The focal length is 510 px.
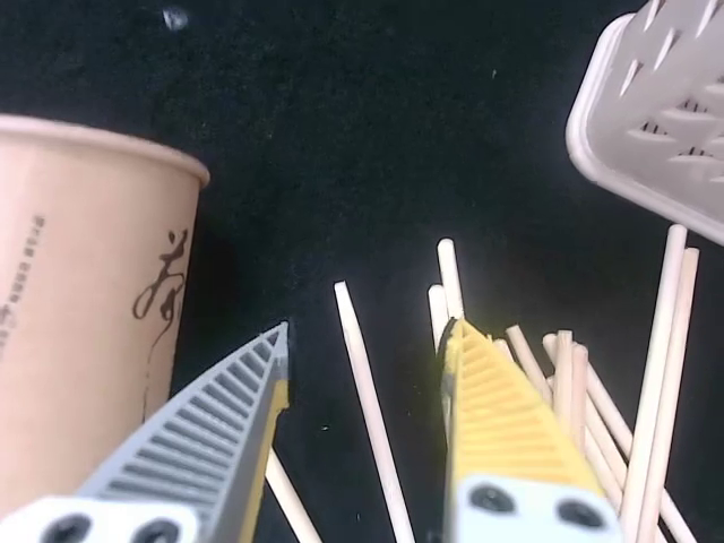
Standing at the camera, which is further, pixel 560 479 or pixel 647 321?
pixel 647 321

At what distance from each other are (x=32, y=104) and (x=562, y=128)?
193 millimetres

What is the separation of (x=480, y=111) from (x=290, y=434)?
0.136 metres

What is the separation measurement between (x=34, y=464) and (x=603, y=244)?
7.45 inches

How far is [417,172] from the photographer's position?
19.0 centimetres

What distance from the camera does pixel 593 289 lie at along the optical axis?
0.621 feet

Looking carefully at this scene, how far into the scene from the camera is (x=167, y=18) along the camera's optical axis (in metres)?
0.189

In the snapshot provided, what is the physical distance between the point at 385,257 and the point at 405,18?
0.306 ft

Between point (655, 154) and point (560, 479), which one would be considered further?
point (655, 154)

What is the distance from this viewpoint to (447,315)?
0.182m

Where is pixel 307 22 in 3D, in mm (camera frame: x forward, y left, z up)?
(194, 16, 91)

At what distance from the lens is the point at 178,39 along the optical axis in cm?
18.8

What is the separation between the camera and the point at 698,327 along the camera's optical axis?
0.626 ft

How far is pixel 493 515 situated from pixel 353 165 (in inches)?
5.33

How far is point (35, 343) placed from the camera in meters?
0.113

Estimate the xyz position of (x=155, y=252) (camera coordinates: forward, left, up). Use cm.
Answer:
(13.0, 4.9, 0.3)

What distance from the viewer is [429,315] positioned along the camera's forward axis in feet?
0.598

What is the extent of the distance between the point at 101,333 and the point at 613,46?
0.201 meters

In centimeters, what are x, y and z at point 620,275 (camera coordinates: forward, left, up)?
(19.1, -10.0, -0.4)

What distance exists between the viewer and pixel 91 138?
11.1 cm

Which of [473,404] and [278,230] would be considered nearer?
[473,404]
